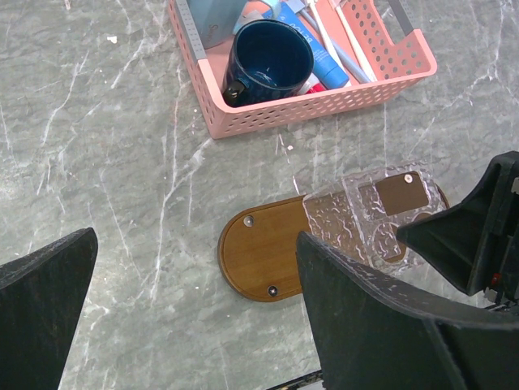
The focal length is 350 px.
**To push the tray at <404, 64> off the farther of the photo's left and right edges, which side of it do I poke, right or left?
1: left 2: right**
2: right

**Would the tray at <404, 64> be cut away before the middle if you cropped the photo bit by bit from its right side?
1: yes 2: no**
1: yes

